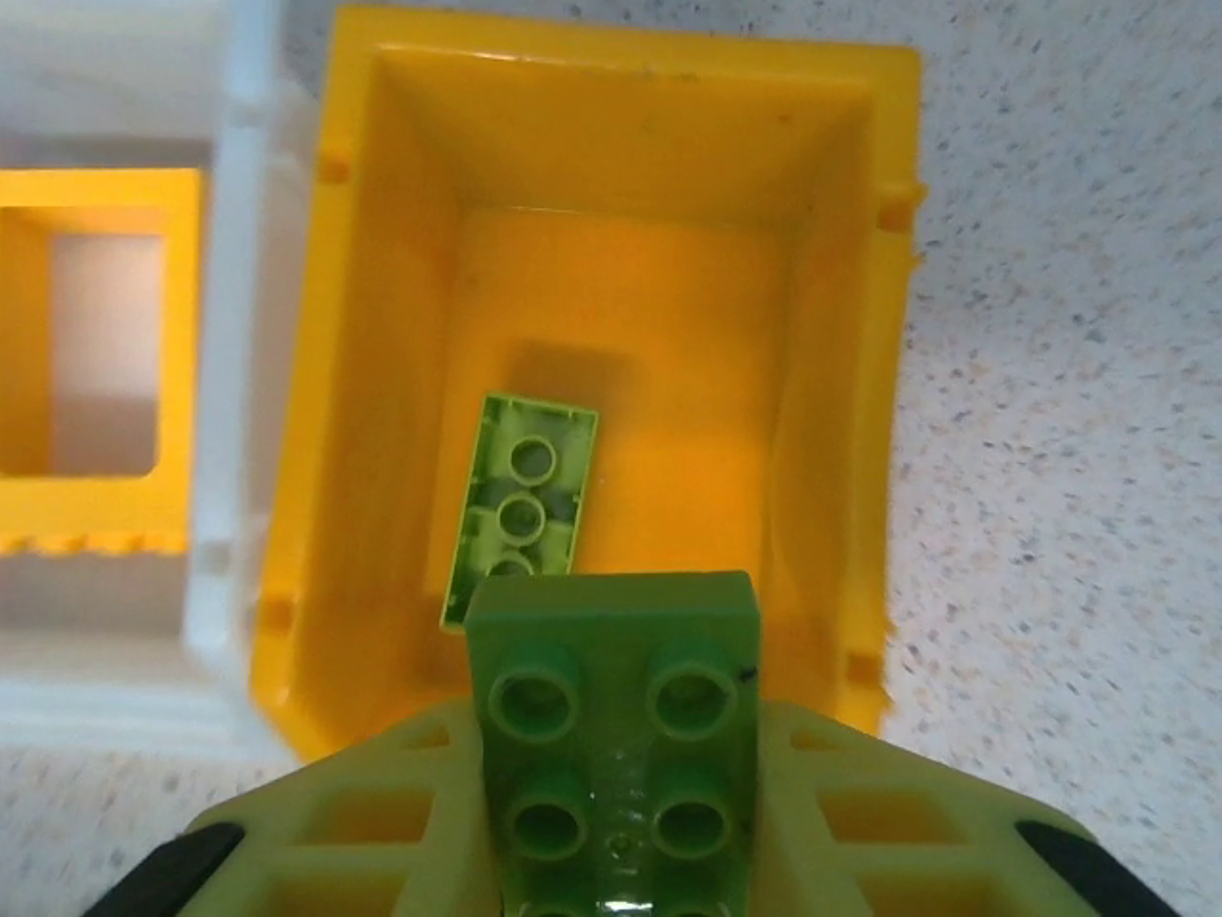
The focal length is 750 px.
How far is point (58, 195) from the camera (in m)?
0.193
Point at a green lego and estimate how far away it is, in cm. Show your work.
Position in the image: (531, 444)
Opposite edges: (464, 508), (577, 530)
Size in the image = √((577 - 464)² + (530 - 508)²) = 115 px
True size ≈ 3.0 cm
Depth = focal length × true size / size in the image = 750 × 3.0 / 115 = 19.6 cm
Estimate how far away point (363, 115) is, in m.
0.149
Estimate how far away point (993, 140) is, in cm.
22.6
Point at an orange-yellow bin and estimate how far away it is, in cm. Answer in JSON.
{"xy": [642, 228], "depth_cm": 22.2}
